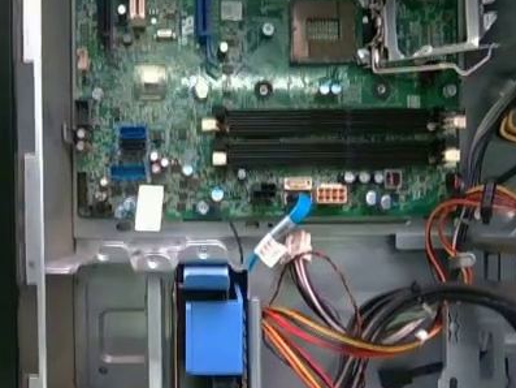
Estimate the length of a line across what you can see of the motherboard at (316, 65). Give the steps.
True size ≈ 23.0 cm
Edge pixels: (76, 65), (451, 65)
Apparent size = 451 − 76 = 375 px
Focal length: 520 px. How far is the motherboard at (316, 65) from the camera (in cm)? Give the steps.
Distance from the camera = focal length × true size ÷ apparent size = 520 × 23.0 ÷ 375 = 31.9 cm
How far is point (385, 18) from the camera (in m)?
0.319
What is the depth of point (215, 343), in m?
0.187
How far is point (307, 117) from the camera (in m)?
0.320
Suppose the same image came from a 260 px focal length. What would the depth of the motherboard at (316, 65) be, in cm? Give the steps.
Distance from the camera = focal length × true size ÷ apparent size = 260 × 23.0 ÷ 375 = 15.9 cm
